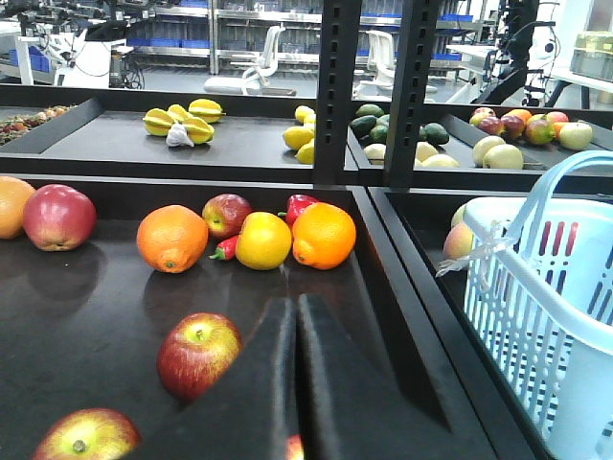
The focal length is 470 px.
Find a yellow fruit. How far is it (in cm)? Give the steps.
Position in the image: (264, 237)
Edge pixels: (255, 269), (273, 215)
Span in pixels = sqrt((273 - 255)**2 + (269 - 215)**2) = 57 px
Real span ~ 7.8 cm
Depth = focal length * real span / span in pixels = 470 * 7.8 / 57 = 64.3 cm
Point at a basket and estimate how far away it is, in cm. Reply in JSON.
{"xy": [539, 299], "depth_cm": 38.3}
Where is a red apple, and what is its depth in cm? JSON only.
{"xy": [97, 433], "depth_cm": 32.1}
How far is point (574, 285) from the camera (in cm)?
59.7
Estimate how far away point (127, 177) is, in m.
0.894
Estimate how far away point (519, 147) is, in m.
1.373
